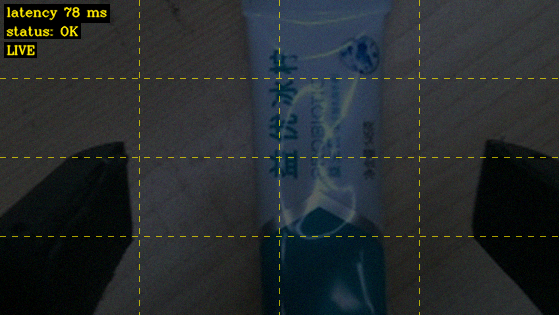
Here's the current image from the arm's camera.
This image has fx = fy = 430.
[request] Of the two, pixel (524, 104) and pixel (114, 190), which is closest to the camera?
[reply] Pixel (114, 190)
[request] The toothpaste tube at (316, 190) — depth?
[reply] 125 millimeters
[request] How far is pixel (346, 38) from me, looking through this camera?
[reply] 130 millimeters
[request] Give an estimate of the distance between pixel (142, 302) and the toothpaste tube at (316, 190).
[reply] 70 millimeters
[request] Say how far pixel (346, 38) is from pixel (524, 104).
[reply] 60 millimeters
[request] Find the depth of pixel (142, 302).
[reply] 142 millimeters
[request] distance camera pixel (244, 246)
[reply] 141 millimeters
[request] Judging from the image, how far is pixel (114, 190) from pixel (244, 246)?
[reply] 63 millimeters
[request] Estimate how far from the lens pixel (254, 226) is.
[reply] 141 millimeters
